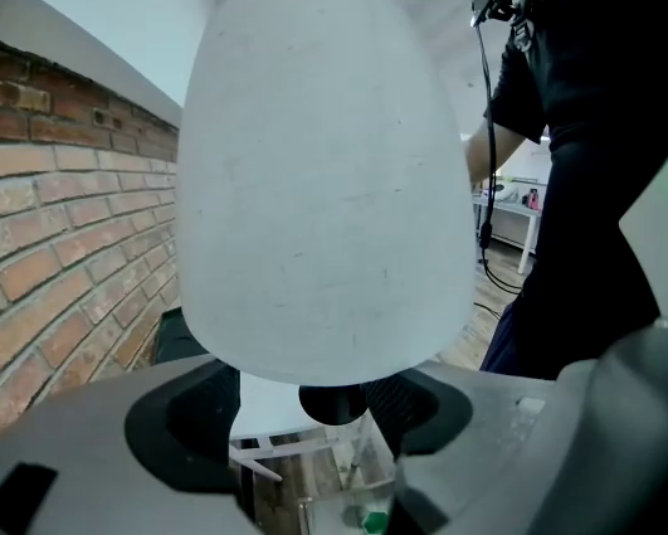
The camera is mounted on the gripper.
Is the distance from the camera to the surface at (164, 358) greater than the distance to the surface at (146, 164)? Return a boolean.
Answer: False
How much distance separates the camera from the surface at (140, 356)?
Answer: 0.293 m.
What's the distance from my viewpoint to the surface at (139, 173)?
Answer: 0.352 m.
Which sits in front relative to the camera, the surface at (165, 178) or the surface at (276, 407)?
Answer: The surface at (276, 407).
